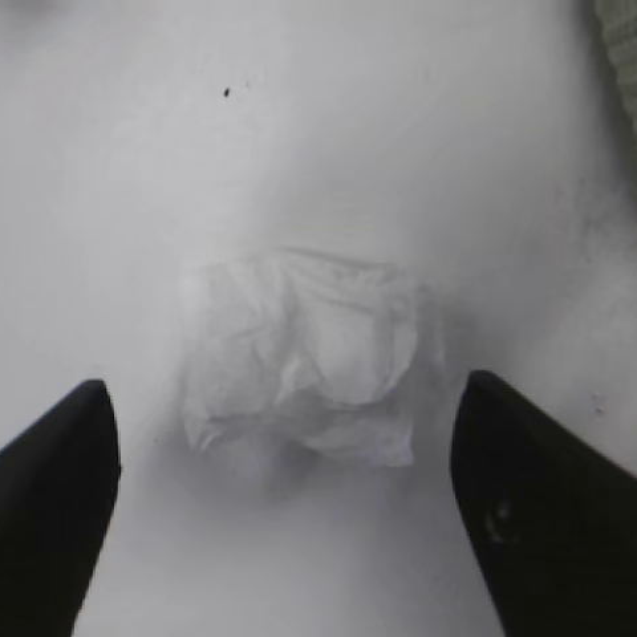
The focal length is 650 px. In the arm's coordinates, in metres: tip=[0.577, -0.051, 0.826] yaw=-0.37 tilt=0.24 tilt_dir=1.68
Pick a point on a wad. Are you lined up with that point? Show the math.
Wad: pixel (303, 352)
Where the gripper would land: (299, 375)
Gap right in the picture ≈ 0.001 m
Gap up in the picture ≈ 0.007 m
Picture right, in the arm's axes = (cos(yaw), sin(yaw)) = (cos(-0.37), sin(-0.37)) = (0.932, -0.362)
Picture up, in the arm's axes = (-sin(yaw), cos(yaw)) = (0.362, 0.932)
Move = gap right × picture right + gap up × picture up = 0.001 × (0.932, -0.362) + 0.007 × (0.362, 0.932) = (0.003, 0.006) m
Target = tip + move = (0.577, -0.051) + (0.003, 0.006) = (0.580, -0.045) m
Distance to move = √(0.003² + 0.006²) = 0.007 m
Lined up (within 0.02 m)? 0.007 < 0.02, so yes
